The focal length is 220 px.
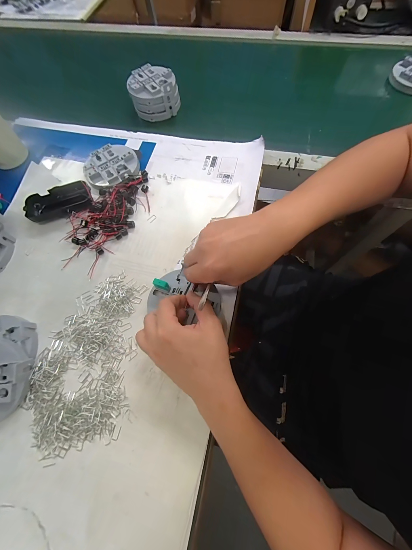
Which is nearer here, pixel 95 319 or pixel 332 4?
pixel 95 319

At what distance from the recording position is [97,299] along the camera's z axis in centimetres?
33.8

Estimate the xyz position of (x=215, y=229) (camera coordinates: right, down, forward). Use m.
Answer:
(0.011, -0.052, 0.248)

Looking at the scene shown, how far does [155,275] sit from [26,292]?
21.0 cm

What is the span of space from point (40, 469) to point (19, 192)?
44.5 centimetres

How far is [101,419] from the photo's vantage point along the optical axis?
0.276 m

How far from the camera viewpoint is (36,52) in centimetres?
60.5

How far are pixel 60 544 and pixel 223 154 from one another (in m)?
0.592

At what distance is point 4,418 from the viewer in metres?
0.278

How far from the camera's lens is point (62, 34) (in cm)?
63.3

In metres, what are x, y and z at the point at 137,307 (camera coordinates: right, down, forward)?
(-0.104, 0.049, 0.329)

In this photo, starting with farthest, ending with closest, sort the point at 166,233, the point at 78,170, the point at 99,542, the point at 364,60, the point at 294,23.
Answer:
1. the point at 294,23
2. the point at 364,60
3. the point at 78,170
4. the point at 166,233
5. the point at 99,542

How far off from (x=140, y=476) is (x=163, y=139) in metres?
0.554

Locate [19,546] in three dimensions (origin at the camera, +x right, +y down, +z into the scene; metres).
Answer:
(-0.203, 0.294, 0.237)

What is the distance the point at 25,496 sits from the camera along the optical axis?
0.833ft

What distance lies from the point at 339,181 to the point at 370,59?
2.085 ft

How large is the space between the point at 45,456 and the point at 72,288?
0.707 feet

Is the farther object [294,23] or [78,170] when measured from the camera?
[294,23]

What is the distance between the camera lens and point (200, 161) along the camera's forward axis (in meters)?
0.429

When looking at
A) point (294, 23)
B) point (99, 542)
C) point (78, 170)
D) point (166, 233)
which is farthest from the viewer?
point (294, 23)

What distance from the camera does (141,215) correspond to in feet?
1.275

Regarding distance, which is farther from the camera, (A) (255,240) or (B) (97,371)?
(B) (97,371)

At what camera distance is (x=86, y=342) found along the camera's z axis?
1.018 ft
